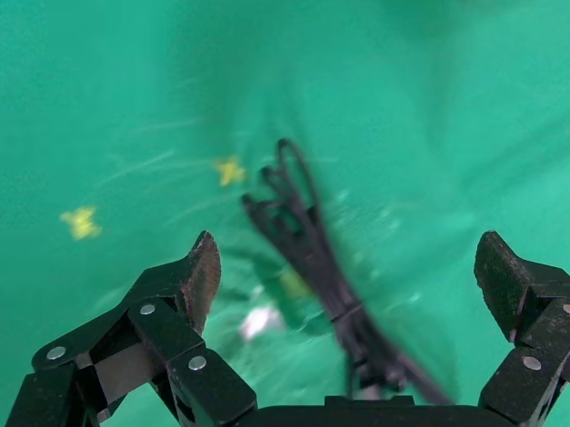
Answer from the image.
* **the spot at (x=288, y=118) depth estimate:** 0.203 m
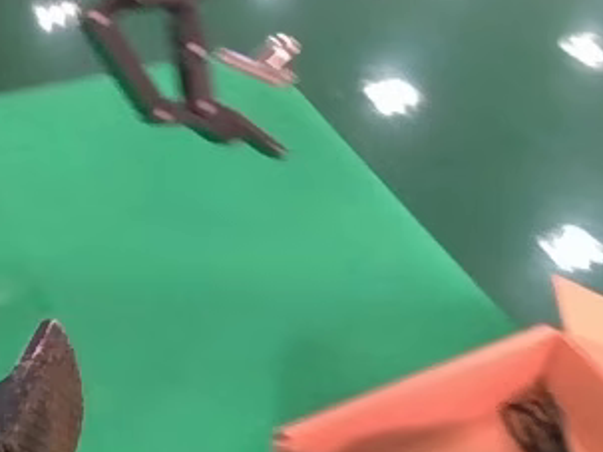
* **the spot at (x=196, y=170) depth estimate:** 0.649 m
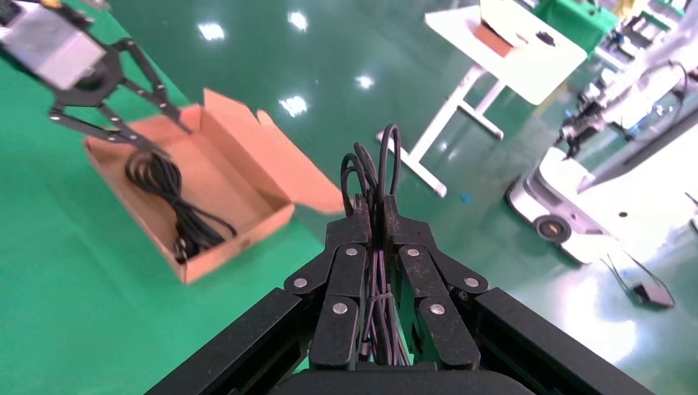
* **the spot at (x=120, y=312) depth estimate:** 0.412 m
